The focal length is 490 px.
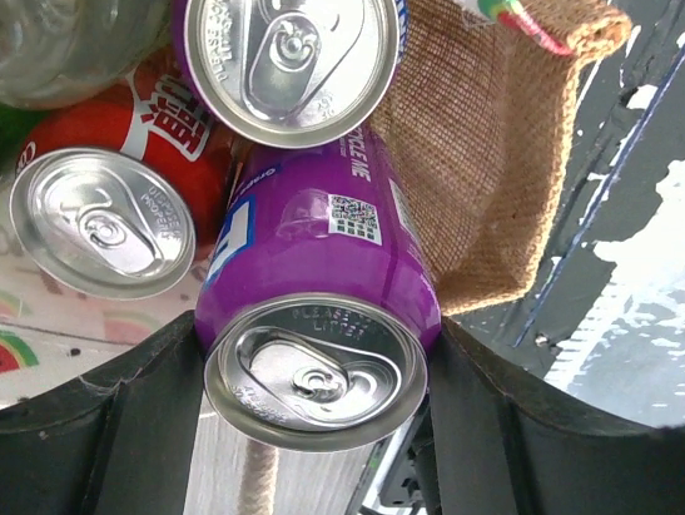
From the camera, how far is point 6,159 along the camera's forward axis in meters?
0.152

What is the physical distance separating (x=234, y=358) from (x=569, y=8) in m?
0.099

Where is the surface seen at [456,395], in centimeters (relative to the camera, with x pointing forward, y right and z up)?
(10.8, 2.5, -3.0)

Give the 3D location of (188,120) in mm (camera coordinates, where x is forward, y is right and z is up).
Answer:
(143, -45, 40)

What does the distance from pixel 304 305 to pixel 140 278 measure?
7.6 centimetres

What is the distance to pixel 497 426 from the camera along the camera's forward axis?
0.083 m

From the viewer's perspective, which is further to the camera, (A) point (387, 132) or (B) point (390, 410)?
(A) point (387, 132)

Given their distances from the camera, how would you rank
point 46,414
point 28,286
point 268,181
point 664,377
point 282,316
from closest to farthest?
1. point 46,414
2. point 282,316
3. point 268,181
4. point 28,286
5. point 664,377

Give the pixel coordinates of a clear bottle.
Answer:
(45, 26)

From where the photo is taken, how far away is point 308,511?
48.0 cm

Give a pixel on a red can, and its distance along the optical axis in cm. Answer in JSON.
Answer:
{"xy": [109, 221], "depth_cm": 14.2}

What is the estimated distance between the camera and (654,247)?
1.091 ft

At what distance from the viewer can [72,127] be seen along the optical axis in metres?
0.132

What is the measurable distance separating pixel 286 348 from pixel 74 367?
98 mm

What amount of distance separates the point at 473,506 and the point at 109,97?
0.137m

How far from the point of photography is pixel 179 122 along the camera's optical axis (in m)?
0.141

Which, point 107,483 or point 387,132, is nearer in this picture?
point 107,483

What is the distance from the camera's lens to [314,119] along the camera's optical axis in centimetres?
13.2

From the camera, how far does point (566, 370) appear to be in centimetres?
39.6

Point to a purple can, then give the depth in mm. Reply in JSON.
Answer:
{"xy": [318, 258], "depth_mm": 109}
